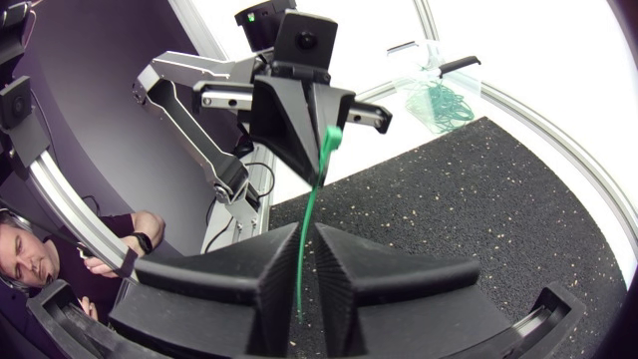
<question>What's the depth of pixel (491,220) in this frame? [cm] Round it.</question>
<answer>That's 26 cm.</answer>
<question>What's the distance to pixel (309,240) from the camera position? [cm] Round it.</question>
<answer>Around 41 cm.</answer>
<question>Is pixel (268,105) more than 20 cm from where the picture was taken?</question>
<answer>No</answer>
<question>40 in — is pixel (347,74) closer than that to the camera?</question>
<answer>Yes</answer>
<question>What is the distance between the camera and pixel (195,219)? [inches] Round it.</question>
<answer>The camera is 64 in from pixel (195,219).</answer>
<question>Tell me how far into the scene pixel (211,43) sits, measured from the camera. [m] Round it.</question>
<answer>It's 0.60 m away.</answer>
